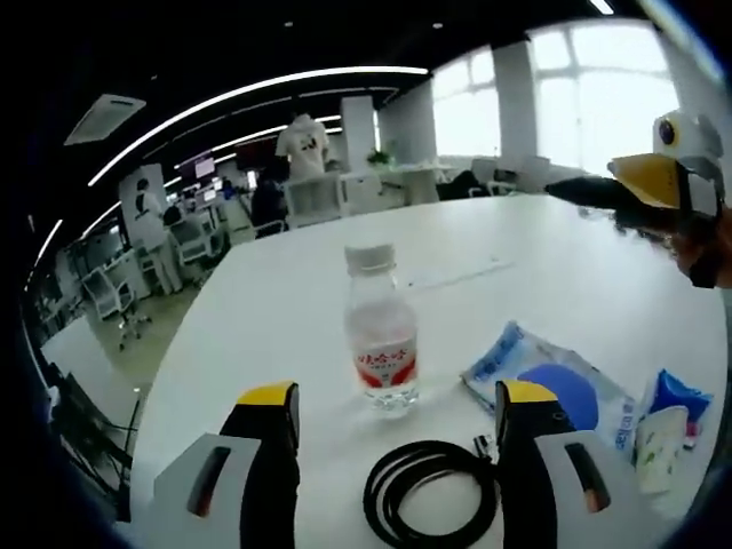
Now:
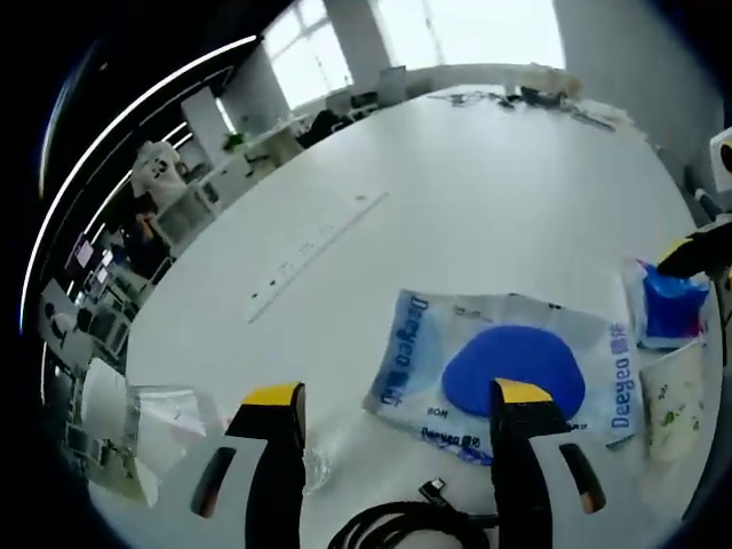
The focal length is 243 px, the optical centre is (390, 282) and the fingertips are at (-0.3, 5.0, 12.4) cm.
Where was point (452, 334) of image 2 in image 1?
[529, 359]
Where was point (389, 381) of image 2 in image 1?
[485, 368]
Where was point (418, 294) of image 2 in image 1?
[519, 328]
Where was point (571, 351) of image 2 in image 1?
[596, 398]
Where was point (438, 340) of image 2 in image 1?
[520, 358]
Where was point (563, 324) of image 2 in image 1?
[597, 381]
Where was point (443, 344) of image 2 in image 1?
[521, 362]
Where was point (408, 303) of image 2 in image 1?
[513, 330]
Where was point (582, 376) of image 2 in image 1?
[598, 416]
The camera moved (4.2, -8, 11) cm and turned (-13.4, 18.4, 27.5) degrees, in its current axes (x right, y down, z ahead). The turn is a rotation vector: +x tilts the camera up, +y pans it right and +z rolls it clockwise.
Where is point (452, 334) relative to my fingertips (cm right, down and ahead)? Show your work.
Match in image 1: (529, 359)
Lens distortion: significant, but it mostly cancels in the depth
Corrected for the turn = (529, 359) rotated by (13.4, -18.4, -27.5) degrees = (444, 251)
Disparity in y = 251 - 334 = -83 px
Pixels from centre = 251 - 282 = -31 px
Depth = (focal length * move down - pixels from centre * move ahead) / disparity = (243 * (-8) - (-31) * 11) / (-83) = (-1944 - (-341)) / (-83) = -1603 / (-83) = 19.3 cm
Right of the camera ~ 5.1 cm
Down from the camera ~ 4.3 cm
Offset = (right, down, depth) - fingertips = (5.1, 4.3, 19.3) - (-0.3, 5.0, 12.4) = (5.4, -0.7, 6.9) cm
Between the fingers? no
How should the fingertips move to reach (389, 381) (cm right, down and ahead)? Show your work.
Match in image 1: (485, 368)
Lens distortion: small
Corrected for the turn = (485, 368) rotated by (13.4, -18.4, -27.5) degrees = (416, 276)
Disparity in y = 276 - 381 = -105 px
Pixels from centre = 276 - 282 = -6 px
Depth = (focal length * move down - pixels from centre * move ahead) / disparity = (243 * (-8) - (-6) * 11) / (-105) = (-1944 - (-66)) / (-105) = -1878 / (-105) = 17.9 cm
Right of the camera ~ -0.1 cm
Down from the camera ~ 7.7 cm
Offset = (right, down, depth) - fingertips = (-0.1, 7.7, 17.9) - (-0.3, 5.0, 12.4) = (0.2, 2.7, 5.5) cm
Between the fingers? no
